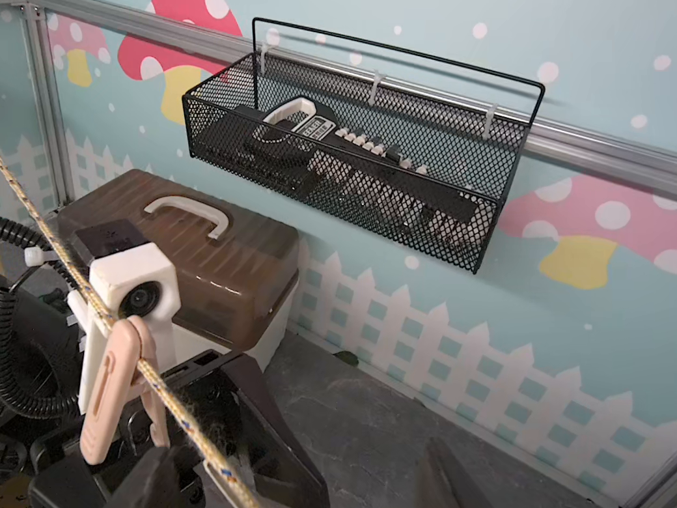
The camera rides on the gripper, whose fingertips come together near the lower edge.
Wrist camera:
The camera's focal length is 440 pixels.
how far left or right do the fingers have to go to be in line with the pink clothespin at 119,385
a. right: 7.2 cm b. left: 7.2 cm
b
Suppose you drive the end effector forward by 5 cm. Would you still come up short of the pink clothespin at 119,385?
a. Yes b. No
a
